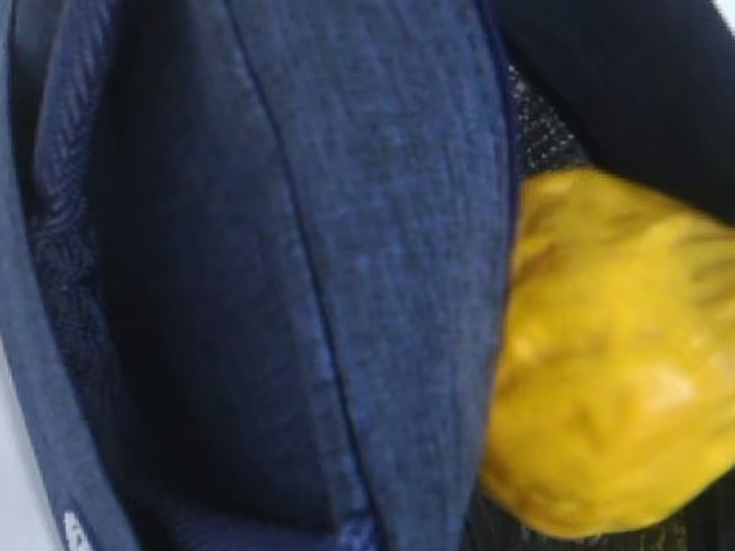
which nearer the spot at pixel x=383, y=413 vs the spot at pixel x=196, y=499 ... The spot at pixel x=383, y=413
which nearer the spot at pixel x=107, y=132 vs the spot at pixel x=360, y=157 ... The spot at pixel x=360, y=157
which nearer the spot at pixel x=111, y=86 vs the spot at pixel x=338, y=78 ... The spot at pixel x=338, y=78
